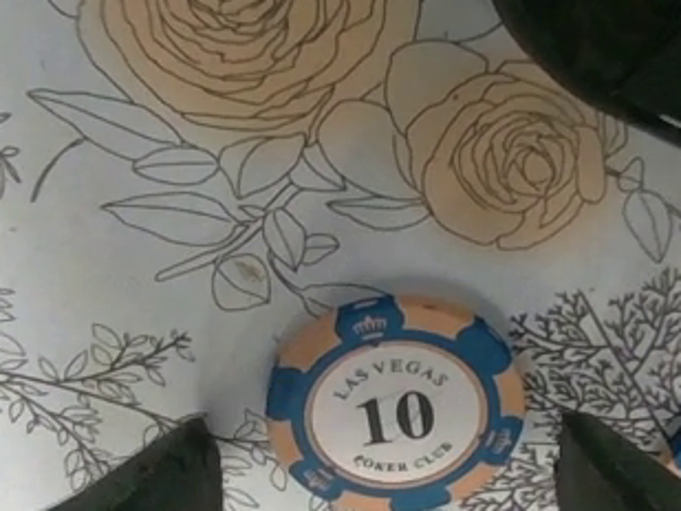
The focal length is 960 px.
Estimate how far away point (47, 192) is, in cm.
12.8
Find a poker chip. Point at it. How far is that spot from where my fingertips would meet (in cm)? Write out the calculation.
Where the fingertips would meet: pixel (387, 436), depth ≈ 14.9 cm
Poker chip: pixel (393, 386), depth ≈ 14.2 cm
Forward = object depth − fingertip depth = 14.2 − 14.9 = -0.7 cm
Right of the fingertips ≈ 0.1 cm
Down from the fingertips ≈ -0.8 cm
Distance = √(forward² + right² + down²) = √((-0.7)² + 0.1² + (-0.8)²) = 1.1 cm
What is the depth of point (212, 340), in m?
0.142
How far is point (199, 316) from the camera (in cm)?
14.0
